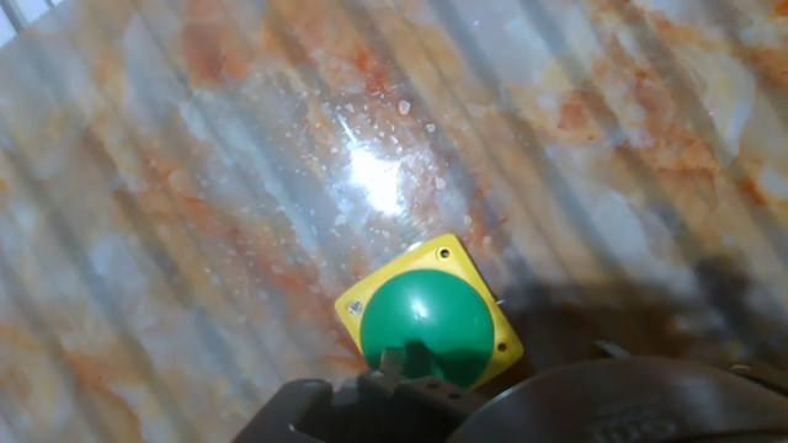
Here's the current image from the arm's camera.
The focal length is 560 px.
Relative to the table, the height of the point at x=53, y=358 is 0.0 centimetres.
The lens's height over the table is 33.8 centimetres.
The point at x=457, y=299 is 8.7 centimetres above the table.
